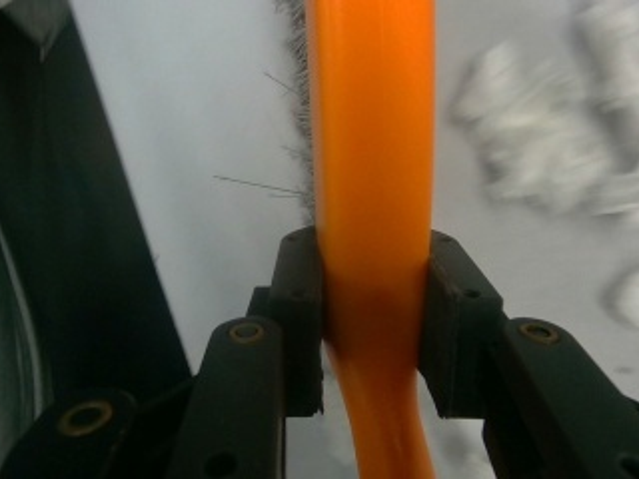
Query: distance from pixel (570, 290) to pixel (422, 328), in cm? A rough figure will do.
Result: ~9 centimetres
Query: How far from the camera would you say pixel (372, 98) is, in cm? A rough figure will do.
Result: ~8 centimetres
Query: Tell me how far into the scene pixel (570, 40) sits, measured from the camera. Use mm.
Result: ~152 millimetres
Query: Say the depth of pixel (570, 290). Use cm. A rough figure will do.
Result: ~15 centimetres
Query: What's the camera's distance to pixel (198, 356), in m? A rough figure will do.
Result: ~0.18 metres
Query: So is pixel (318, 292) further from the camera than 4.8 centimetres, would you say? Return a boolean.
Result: True
